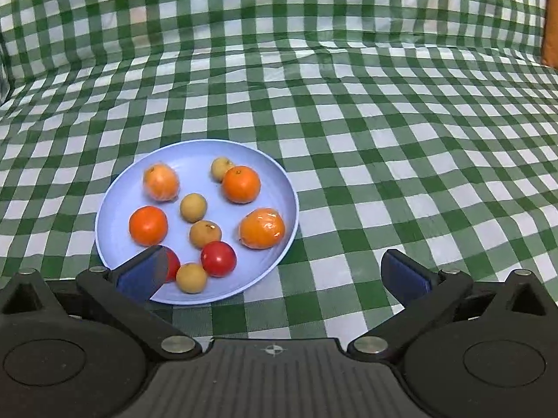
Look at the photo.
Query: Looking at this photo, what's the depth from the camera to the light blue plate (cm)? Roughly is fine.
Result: About 37 centimetres.
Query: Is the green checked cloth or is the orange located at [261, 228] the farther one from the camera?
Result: The green checked cloth.
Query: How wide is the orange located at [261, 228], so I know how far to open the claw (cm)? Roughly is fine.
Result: About 4 centimetres.
